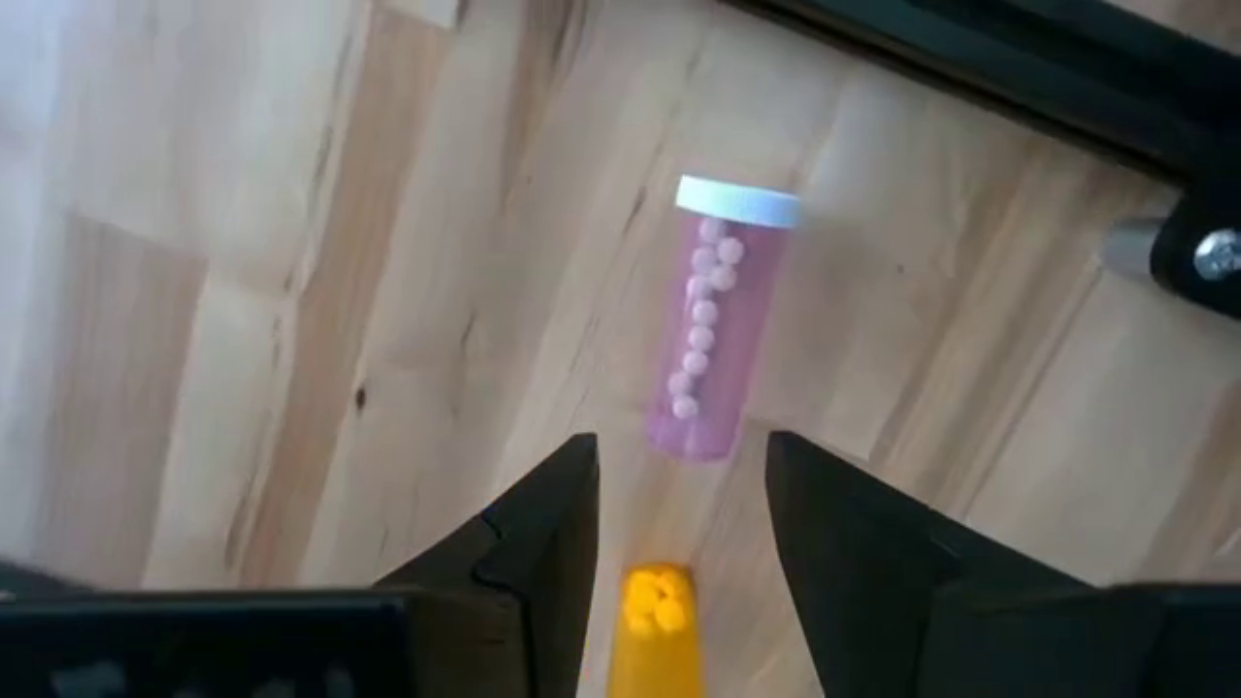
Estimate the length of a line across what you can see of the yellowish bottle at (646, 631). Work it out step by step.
True span ≈ 2.1 cm
Edges: (617, 631), (697, 631)
Span in the image = 697 − 617 = 80 px
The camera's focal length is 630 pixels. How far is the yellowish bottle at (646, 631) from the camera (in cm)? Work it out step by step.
Depth = focal length × true span / span in the image = 630 × 2.1 / 80 = 16.5 cm
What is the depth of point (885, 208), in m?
0.150
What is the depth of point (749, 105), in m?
0.146
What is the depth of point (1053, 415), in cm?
16.2
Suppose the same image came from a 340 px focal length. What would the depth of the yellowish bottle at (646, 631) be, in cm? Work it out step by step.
Depth = focal length × true span / span in the image = 340 × 2.1 / 80 = 8.9 cm
